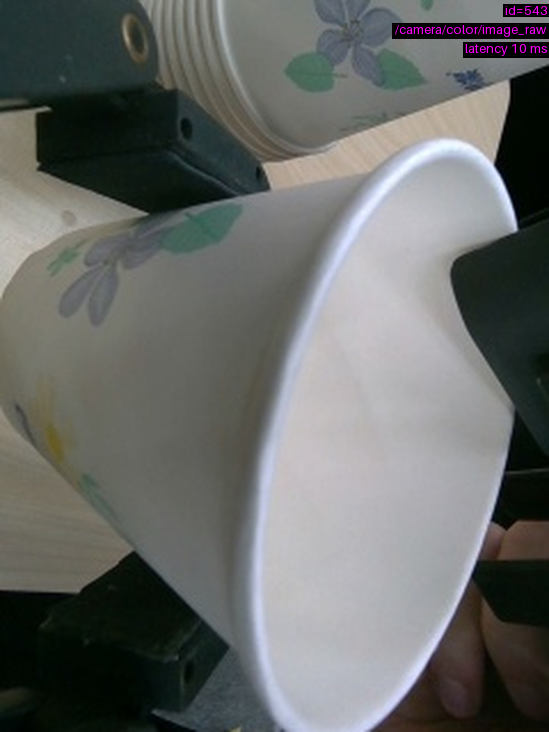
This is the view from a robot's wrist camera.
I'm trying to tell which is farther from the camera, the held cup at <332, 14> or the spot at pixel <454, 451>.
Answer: Between the spot at pixel <454, 451> and the held cup at <332, 14>, the one that lies farther from the camera is the held cup at <332, 14>.
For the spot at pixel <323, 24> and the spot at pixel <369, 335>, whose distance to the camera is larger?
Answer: Comparing the spot at pixel <323, 24> with the spot at pixel <369, 335>, the object at greater depth is the spot at pixel <323, 24>.
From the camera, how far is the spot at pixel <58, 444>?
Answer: In this image, the depth of the spot at pixel <58, 444> is roughly 71 mm.
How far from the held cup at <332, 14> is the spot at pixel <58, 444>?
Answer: Going straight from the spot at pixel <58, 444> to the held cup at <332, 14> covers 115 mm.
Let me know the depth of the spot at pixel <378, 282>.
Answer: Measured from the camera, the spot at pixel <378, 282> is 84 mm away.
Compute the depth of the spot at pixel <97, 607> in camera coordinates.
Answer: Looking through the camera, the spot at pixel <97, 607> is about 79 mm away.
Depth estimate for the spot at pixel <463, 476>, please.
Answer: The spot at pixel <463, 476> appears at a camera distance of 89 mm.
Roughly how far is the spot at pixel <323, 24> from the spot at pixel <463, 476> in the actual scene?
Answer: The spot at pixel <463, 476> lies at a distance from the spot at pixel <323, 24> of about 110 mm.
